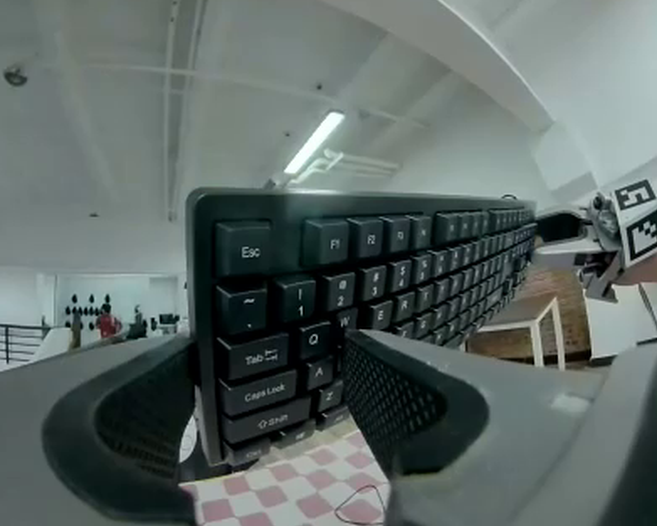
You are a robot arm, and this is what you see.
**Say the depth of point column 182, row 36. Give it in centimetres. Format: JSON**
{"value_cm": 136}

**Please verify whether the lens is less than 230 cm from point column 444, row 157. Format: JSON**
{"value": false}

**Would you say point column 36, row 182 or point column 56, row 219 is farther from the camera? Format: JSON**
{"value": "point column 56, row 219"}

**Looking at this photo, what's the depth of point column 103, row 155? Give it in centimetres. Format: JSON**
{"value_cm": 257}

